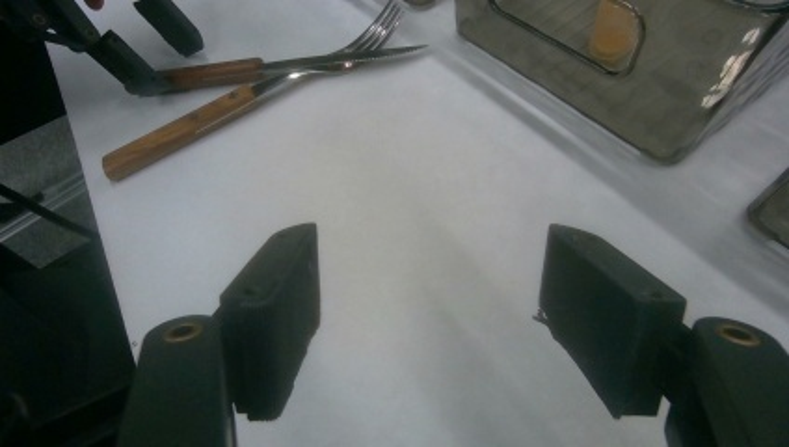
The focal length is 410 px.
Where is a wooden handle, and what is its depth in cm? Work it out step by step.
Position in the image: (196, 125)
Opposite edges: (104, 171), (254, 95)
Apparent span = sqrt((254 - 104)**2 + (171 - 95)**2) = 168 px
Physical span ~ 9.6 cm
Distance from the camera = focal length * physical span / apparent span = 410 * 9.6 / 168 = 23.4 cm
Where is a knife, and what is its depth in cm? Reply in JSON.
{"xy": [242, 69], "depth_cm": 25.7}
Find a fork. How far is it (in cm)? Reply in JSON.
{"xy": [134, 155], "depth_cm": 23.5}
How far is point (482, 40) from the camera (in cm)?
23.1
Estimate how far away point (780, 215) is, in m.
0.150
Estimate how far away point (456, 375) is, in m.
0.156
